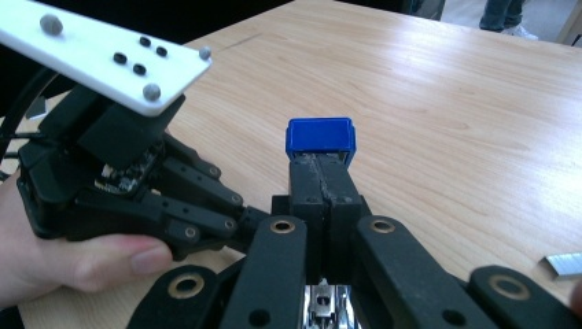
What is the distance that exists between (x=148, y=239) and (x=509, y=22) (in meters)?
2.37

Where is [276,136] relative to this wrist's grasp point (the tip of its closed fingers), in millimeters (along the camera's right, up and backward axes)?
(-22, 34, -181)

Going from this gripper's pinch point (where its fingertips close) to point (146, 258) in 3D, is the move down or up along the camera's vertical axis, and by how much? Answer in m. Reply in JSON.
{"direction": "down", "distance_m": 0.035}

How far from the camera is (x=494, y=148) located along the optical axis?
260 millimetres

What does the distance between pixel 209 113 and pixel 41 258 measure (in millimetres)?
228

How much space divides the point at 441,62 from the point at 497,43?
10.2 centimetres

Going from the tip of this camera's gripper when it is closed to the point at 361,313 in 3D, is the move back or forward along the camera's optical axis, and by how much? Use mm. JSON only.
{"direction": "back", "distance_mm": 46}

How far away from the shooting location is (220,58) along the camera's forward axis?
0.43 m

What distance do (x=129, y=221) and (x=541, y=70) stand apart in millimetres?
444

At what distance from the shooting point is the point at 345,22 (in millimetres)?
498

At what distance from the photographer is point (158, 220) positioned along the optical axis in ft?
0.43

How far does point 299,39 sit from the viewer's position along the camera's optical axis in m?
0.46

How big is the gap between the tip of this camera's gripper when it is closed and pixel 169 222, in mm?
72

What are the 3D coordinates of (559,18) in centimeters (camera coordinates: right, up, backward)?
(188.0, 102.1, -208.0)

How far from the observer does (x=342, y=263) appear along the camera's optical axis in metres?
0.08

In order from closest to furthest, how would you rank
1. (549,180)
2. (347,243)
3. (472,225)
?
(347,243)
(472,225)
(549,180)

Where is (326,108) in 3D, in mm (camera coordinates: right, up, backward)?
(38, 59, -320)

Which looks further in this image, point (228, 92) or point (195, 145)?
point (228, 92)

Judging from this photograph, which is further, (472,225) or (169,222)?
(472,225)

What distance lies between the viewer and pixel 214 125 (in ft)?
1.03

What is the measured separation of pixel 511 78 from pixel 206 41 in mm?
424

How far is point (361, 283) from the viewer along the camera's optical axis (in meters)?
0.07

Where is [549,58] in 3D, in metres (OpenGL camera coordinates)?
(0.320, 0.131, -0.365)

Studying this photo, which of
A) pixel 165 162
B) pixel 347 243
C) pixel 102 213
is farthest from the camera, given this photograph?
pixel 165 162

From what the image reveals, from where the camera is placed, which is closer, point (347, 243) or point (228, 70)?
point (347, 243)

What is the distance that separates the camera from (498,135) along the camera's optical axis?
0.27m

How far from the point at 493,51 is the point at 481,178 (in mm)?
250
